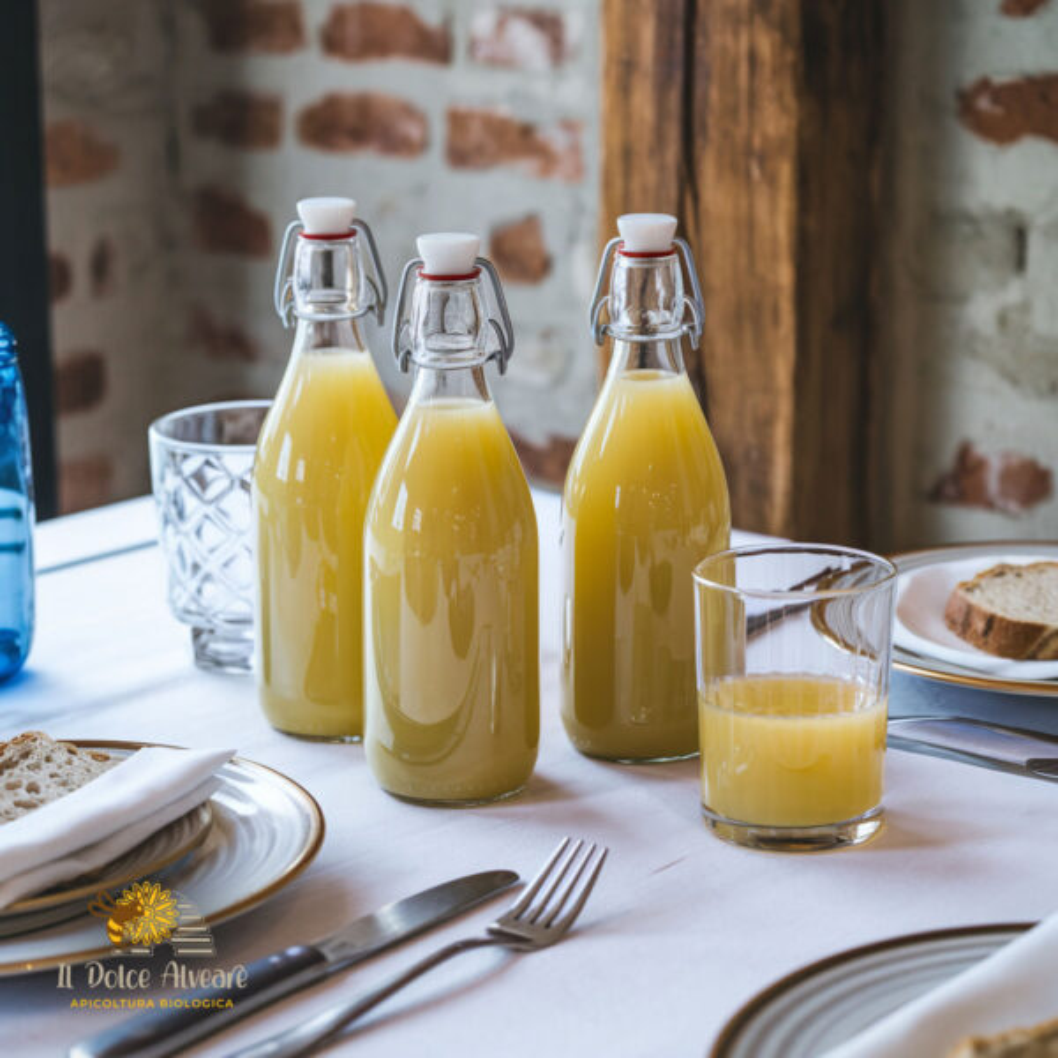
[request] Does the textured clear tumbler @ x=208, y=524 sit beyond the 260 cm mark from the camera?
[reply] nope
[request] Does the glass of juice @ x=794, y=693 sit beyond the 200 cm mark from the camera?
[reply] nope
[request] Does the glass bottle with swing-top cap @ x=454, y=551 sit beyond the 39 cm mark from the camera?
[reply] yep
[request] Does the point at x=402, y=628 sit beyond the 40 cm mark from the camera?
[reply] yep
